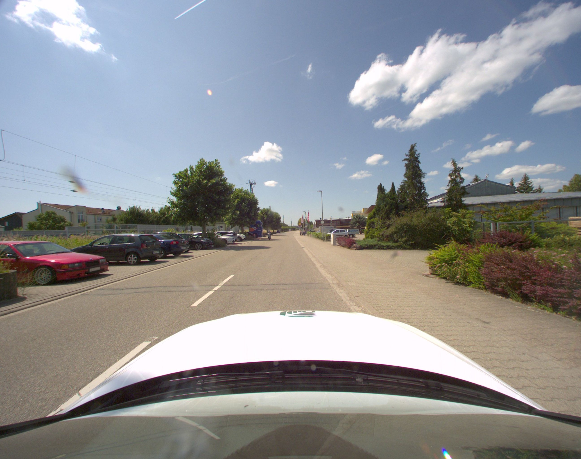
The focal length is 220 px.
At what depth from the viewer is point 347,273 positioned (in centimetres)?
712

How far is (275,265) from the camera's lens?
939 cm

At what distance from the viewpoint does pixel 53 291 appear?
5.74 m

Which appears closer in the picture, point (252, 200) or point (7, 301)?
point (7, 301)

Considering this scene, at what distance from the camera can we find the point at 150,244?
1073 cm

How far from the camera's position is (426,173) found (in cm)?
1777

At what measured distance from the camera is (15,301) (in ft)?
16.0

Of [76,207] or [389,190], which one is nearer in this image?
[389,190]

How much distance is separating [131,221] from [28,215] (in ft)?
92.7

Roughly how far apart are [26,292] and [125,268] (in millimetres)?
3884

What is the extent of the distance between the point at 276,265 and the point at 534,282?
769 cm

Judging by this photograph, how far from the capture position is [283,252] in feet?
49.9

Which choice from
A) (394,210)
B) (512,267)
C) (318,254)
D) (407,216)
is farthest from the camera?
(394,210)

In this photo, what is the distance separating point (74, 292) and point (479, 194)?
3703 centimetres

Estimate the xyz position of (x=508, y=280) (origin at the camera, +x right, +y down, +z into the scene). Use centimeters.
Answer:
(427, 102, 435)

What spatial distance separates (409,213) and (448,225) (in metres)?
3.99

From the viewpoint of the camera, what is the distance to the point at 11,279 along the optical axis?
5025 millimetres

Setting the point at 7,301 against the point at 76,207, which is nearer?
the point at 7,301

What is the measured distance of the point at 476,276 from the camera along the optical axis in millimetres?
5156

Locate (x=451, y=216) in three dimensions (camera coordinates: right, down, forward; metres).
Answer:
(11.04, -0.84, 15.27)

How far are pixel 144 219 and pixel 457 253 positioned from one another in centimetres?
5626

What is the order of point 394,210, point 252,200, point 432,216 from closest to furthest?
point 432,216
point 394,210
point 252,200

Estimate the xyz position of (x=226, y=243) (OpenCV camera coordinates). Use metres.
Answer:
(-6.79, 1.54, 21.61)
